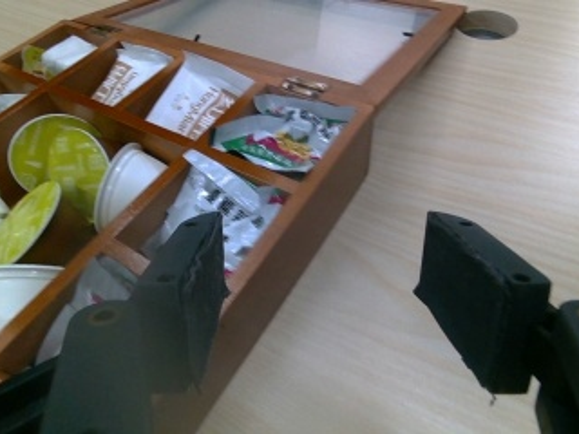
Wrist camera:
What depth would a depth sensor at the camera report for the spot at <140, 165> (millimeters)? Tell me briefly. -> In this image, the depth of the spot at <140, 165> is roughly 201 millimetres.
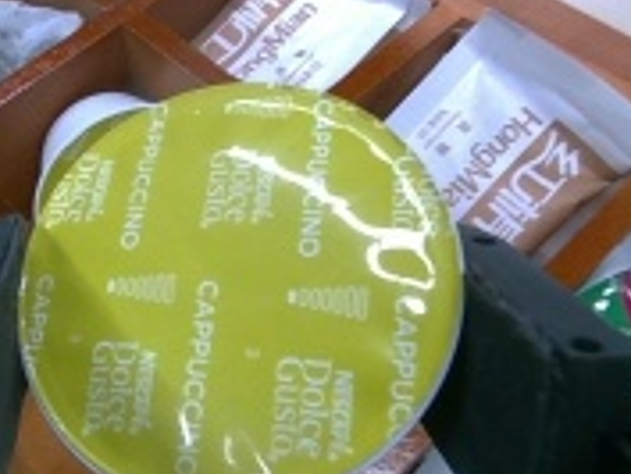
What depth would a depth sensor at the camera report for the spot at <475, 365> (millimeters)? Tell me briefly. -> In this image, the depth of the spot at <475, 365> is roughly 88 millimetres.
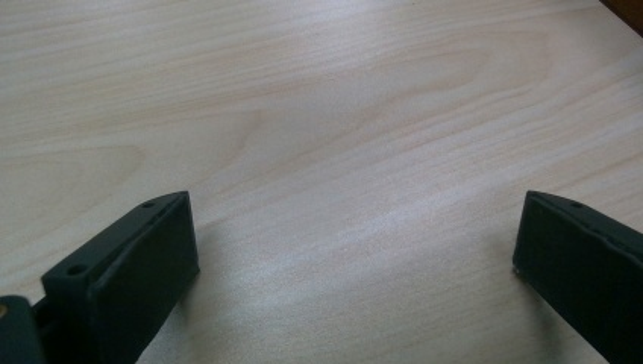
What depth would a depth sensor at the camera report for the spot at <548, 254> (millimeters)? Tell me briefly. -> In this image, the depth of the spot at <548, 254> is roughly 77 millimetres.
